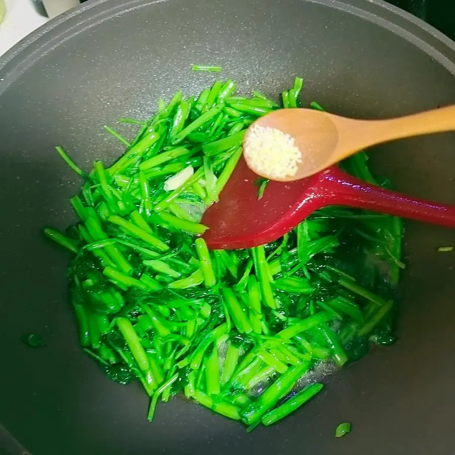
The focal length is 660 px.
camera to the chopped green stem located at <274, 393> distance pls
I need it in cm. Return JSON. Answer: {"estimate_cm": 40.0}
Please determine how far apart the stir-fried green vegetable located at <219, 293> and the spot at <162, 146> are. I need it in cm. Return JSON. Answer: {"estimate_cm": 11.0}
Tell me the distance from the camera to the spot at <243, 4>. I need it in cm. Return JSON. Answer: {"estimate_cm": 41.0}
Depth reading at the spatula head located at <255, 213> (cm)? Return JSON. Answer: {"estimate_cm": 41.1}
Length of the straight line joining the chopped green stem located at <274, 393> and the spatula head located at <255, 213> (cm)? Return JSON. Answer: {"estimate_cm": 11.0}
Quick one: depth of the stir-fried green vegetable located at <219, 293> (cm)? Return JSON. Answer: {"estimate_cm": 41.6}
